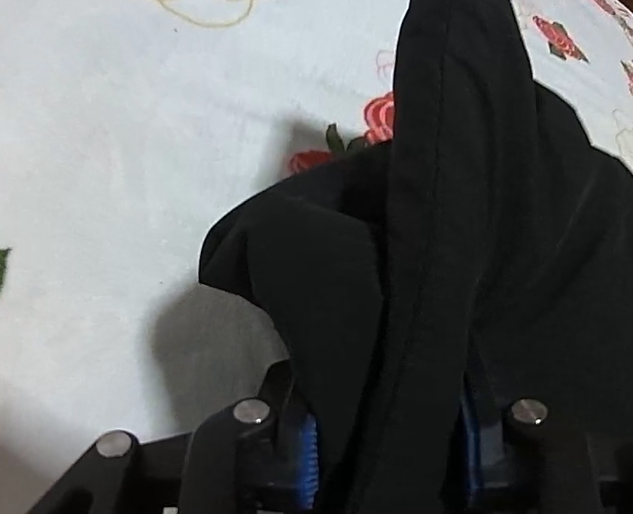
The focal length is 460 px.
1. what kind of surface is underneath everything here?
it's a white cloth with red flowers printed on it.
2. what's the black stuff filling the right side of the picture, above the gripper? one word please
fabric
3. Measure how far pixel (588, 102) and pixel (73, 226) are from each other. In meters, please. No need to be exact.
0.55 meters.
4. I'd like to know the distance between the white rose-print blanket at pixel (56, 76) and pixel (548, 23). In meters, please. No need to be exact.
0.63 meters.
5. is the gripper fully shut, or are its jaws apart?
jaws apart
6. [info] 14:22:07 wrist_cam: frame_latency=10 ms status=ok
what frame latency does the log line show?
10 ms
